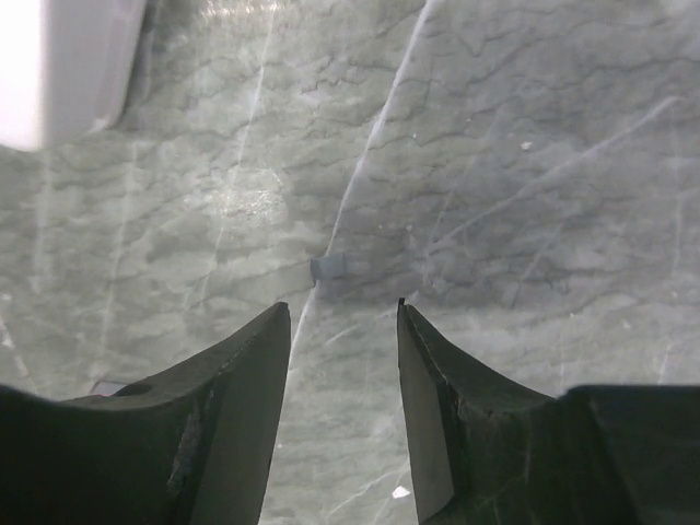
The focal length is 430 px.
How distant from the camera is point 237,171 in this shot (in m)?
0.149

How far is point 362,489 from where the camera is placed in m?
0.223

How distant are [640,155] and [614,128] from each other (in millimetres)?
14

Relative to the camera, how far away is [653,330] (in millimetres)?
175

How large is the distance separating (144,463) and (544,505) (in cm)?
4.7

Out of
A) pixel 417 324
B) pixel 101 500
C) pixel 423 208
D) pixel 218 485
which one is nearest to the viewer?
pixel 101 500

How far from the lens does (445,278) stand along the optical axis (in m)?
0.166

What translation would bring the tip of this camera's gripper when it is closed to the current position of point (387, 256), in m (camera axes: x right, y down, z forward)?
(0.016, -0.020, 0.013)

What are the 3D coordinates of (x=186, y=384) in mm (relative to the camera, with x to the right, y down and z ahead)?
(-32, 23, 79)

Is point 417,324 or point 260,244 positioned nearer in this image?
point 417,324

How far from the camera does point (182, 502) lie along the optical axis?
2.63 inches

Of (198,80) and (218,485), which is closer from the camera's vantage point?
(218,485)

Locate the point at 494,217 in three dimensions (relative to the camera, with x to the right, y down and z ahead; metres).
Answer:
(0.049, -0.016, 0.155)

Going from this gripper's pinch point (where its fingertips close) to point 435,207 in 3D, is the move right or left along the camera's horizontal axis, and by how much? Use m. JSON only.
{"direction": "right", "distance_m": 0.033}

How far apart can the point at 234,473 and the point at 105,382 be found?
5.60 inches

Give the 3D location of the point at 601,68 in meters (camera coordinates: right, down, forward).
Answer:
(0.075, -0.060, 0.132)

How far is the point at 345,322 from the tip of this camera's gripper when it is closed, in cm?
2.8

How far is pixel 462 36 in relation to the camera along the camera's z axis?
12.9 cm

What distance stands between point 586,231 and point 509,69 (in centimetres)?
6.5

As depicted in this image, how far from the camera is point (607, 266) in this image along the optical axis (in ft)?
0.532

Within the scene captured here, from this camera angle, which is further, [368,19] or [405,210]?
[405,210]

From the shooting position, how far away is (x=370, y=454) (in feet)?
0.691

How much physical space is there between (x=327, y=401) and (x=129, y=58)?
0.502ft

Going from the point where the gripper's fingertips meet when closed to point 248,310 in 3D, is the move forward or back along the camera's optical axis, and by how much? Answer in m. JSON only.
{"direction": "forward", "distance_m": 0.025}

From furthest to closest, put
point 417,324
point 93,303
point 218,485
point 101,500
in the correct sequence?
point 93,303, point 417,324, point 218,485, point 101,500

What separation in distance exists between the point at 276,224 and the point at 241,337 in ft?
0.193

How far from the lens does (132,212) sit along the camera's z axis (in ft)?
0.516
